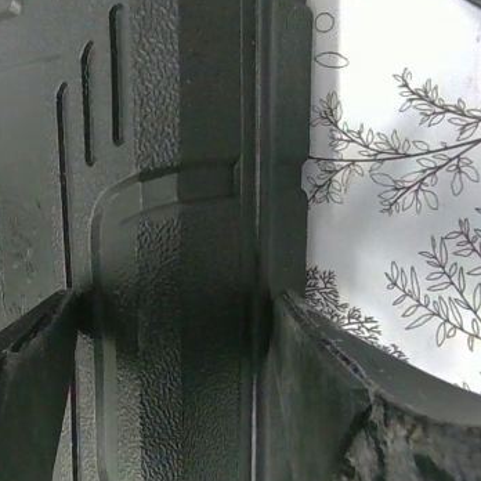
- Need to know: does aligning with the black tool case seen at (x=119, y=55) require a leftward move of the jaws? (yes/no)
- yes
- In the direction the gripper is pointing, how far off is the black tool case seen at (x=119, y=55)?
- 0.032 meters
